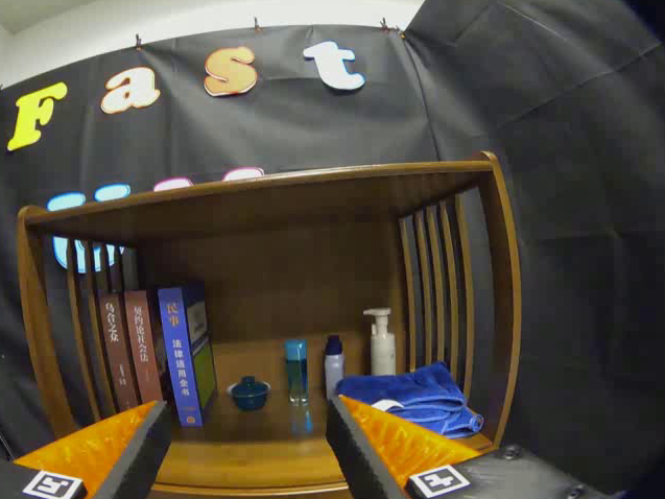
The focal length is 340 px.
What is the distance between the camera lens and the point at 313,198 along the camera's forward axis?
46.2 centimetres

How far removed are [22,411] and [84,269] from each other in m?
1.10

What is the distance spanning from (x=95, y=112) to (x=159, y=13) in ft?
2.86

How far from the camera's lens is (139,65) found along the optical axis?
1.21 m

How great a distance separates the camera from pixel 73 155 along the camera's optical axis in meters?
1.09

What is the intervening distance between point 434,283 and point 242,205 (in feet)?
1.19

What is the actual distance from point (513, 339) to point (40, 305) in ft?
1.99

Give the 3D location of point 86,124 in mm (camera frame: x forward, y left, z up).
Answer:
(1118, 1028, 658)

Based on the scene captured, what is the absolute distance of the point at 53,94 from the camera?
110.9 cm

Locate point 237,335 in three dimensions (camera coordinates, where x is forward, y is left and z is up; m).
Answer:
(0.667, 0.191, -0.205)

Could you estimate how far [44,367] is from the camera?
0.29m

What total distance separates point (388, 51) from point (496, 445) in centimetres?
175.7

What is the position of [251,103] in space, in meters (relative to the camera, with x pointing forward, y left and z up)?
(1.266, 0.300, 0.693)

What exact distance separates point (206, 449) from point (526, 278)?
39.95 inches

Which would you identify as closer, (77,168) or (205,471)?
(205,471)

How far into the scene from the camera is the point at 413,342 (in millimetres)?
658

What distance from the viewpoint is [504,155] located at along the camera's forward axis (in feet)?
3.48

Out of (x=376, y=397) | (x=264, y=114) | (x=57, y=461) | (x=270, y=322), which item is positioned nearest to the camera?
(x=57, y=461)

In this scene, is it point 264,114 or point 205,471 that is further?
point 264,114

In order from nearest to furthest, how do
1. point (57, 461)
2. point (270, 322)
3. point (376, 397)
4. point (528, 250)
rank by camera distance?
point (57, 461)
point (376, 397)
point (270, 322)
point (528, 250)

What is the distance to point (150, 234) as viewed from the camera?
1.801 ft

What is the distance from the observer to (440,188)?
489 millimetres

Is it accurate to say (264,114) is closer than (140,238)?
No
